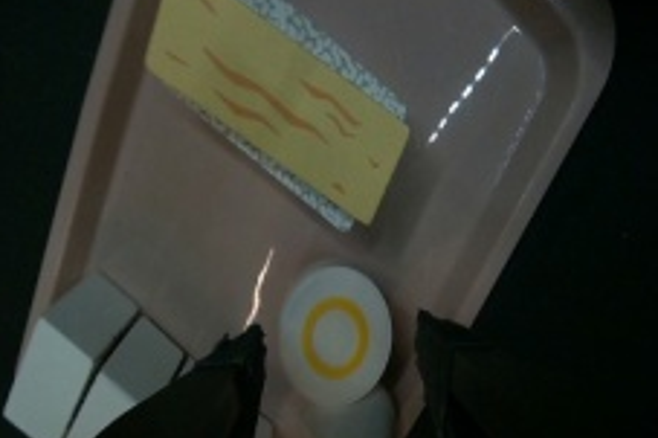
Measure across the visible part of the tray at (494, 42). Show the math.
Actual size ≈ 15.0 cm
Edge pixels: (95, 78), (485, 294)
Size in the image = √((485 − 95)² + (294 − 78)²) = 446 px
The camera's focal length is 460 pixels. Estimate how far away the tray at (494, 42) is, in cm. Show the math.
Distance = focal length × actual size ÷ size in the image = 460 × 15.0 ÷ 446 = 15.5 cm
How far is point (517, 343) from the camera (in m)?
0.185
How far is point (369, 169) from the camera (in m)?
0.137
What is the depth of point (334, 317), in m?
0.167
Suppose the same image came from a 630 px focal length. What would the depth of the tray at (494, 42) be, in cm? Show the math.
Distance = focal length × actual size ÷ size in the image = 630 × 15.0 ÷ 446 = 21.2 cm
